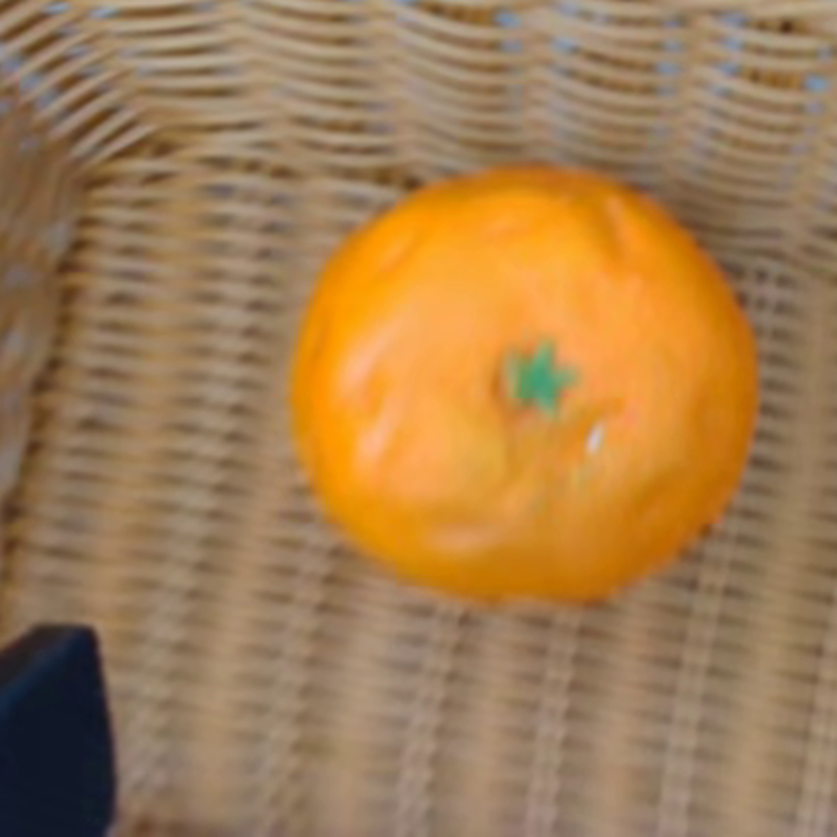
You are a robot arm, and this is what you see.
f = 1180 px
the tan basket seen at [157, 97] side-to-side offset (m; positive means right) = -0.07
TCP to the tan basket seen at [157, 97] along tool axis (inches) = 5
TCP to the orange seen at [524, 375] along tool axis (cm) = 6
